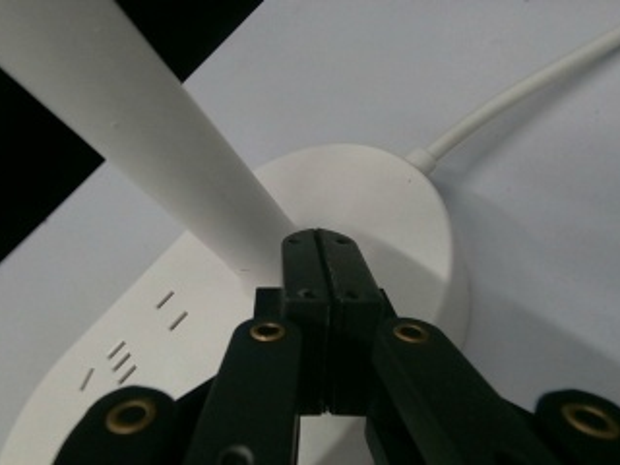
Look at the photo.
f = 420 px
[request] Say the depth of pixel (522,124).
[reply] 6.5 inches.
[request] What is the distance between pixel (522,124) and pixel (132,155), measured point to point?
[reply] 5.7 inches.
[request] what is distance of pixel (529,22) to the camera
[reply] 7.6 inches.
